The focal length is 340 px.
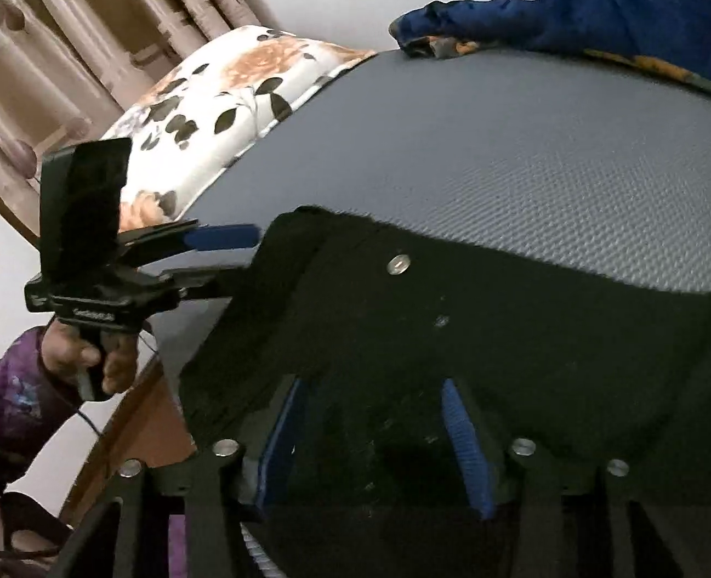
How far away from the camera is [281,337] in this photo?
20.1 cm

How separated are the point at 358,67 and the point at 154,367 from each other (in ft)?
4.31

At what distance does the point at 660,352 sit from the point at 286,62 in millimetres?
674

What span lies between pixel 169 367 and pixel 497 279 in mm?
288

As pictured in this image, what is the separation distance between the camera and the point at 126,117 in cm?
56.9

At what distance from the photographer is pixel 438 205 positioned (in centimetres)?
23.7

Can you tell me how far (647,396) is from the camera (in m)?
0.10

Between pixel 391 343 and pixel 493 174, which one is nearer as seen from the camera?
pixel 391 343

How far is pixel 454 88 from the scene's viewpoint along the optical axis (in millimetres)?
339

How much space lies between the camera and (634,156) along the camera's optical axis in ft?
0.58

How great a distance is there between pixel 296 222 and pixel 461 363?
146 mm

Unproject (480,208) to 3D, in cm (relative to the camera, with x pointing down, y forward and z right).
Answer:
(-5.6, 21.7, 8.6)

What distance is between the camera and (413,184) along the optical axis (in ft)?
0.87

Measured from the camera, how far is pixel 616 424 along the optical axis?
10.3 cm

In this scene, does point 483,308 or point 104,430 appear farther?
point 104,430

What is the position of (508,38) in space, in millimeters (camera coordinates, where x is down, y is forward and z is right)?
(-341, 327, 200)

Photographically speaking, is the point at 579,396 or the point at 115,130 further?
the point at 115,130
